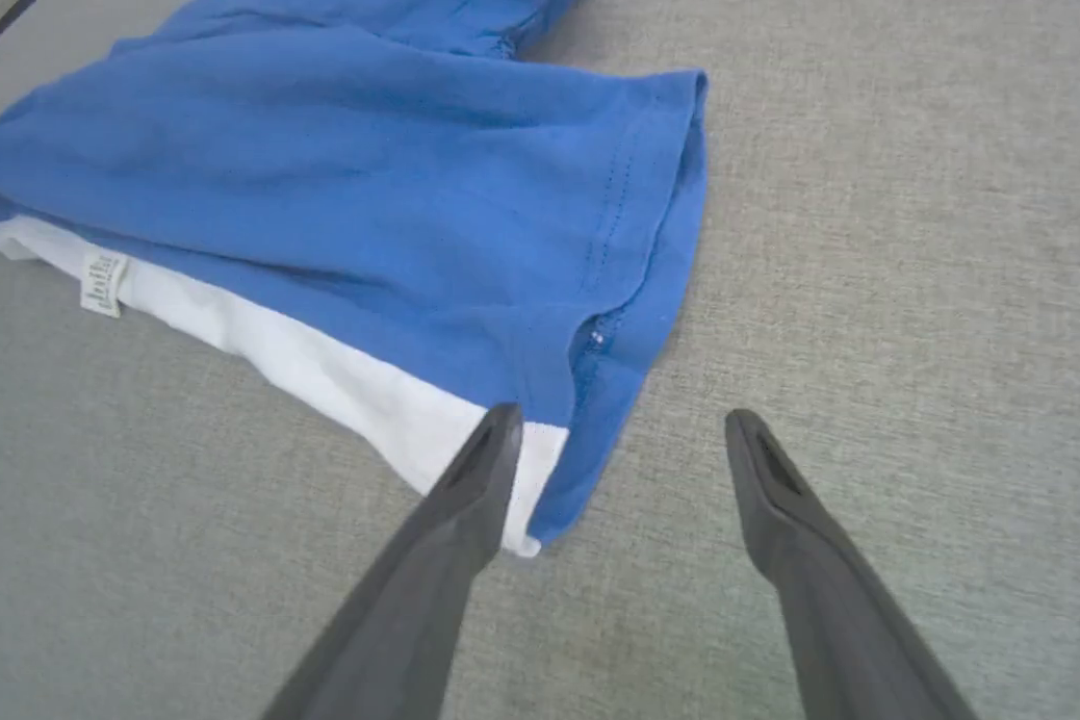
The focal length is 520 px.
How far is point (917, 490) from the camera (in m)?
0.121
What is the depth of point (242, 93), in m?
0.169
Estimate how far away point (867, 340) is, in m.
0.134
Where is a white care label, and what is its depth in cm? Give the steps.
Position in the image: (105, 263)
Edge pixels: (98, 312), (107, 252)
Span in the image = sqrt((107 - 98)^2 + (312 - 252)^2) = 61 px
Physical span ≈ 2.4 cm
Distance from the camera = focal length * physical span / span in the image = 520 * 2.4 / 61 = 20.5 cm
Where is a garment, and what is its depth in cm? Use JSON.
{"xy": [396, 204], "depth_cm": 16.4}
